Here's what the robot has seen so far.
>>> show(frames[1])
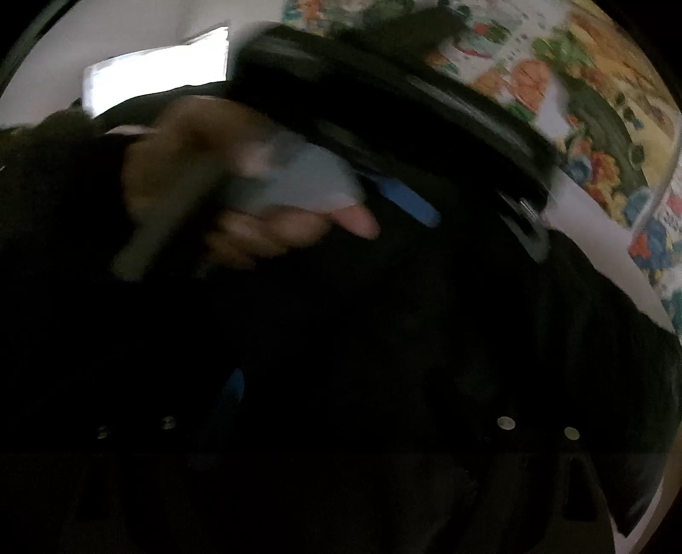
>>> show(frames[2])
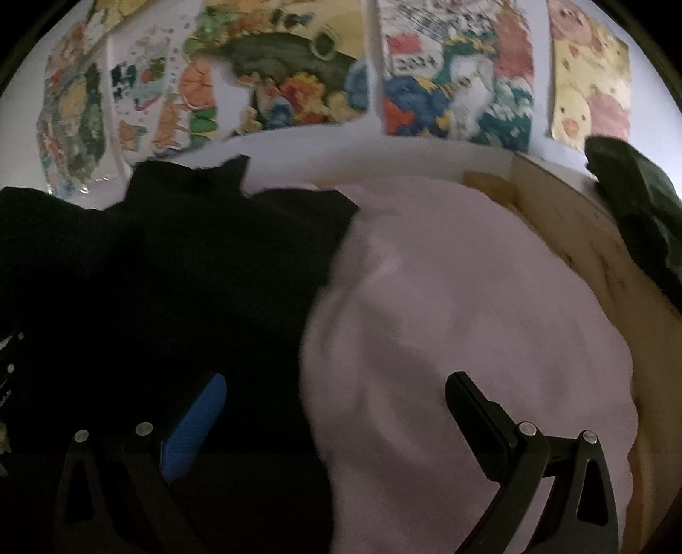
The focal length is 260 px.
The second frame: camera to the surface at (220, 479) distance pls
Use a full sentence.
The distance between the lens and the surface at (220, 479) is 10.3 centimetres.

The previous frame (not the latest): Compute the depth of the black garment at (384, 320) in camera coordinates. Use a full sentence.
The z-distance from the camera to the black garment at (384, 320) is 15.6 centimetres.

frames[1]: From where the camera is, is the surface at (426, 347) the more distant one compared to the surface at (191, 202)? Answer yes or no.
Yes

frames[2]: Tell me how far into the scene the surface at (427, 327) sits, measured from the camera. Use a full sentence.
The distance between the lens and the surface at (427, 327) is 14.9 centimetres.

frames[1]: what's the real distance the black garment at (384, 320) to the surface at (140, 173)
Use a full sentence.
The real-world distance between the black garment at (384, 320) and the surface at (140, 173) is approximately 15.0 centimetres.

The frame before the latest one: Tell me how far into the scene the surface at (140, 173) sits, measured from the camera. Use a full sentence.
The distance between the camera and the surface at (140, 173) comes out to 7.5 centimetres.

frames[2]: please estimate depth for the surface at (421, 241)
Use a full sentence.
Judging by eye, the surface at (421, 241) is 20.5 centimetres from the camera.

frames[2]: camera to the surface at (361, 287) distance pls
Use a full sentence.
The distance between the camera and the surface at (361, 287) comes out to 19.2 centimetres.

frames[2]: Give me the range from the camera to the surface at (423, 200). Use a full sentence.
The depth of the surface at (423, 200) is 25.5 centimetres.

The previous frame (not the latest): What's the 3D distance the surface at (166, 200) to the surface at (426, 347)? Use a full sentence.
A straight line from the surface at (166, 200) to the surface at (426, 347) would be 15.3 centimetres long.

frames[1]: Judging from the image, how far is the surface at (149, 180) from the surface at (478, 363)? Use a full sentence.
Going straight from the surface at (149, 180) to the surface at (478, 363) covers 19.9 centimetres.

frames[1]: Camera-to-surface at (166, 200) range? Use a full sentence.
Along the camera's viewing axis, the surface at (166, 200) is 8.2 centimetres out.

